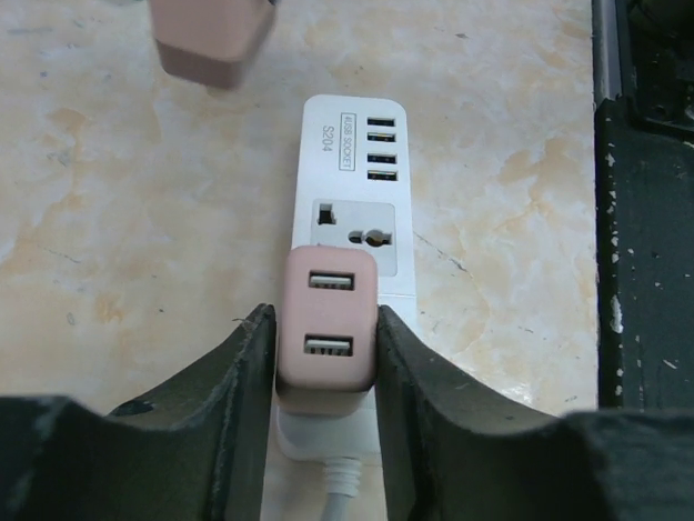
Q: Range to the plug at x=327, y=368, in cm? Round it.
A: Estimated at 12 centimetres.
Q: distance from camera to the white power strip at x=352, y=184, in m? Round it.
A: 0.20 metres.
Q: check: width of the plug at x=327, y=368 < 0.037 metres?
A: yes
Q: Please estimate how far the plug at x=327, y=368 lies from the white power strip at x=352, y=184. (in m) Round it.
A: That's roughly 0.10 metres.
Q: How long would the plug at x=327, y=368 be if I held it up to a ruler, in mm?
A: Around 47 millimetres long.
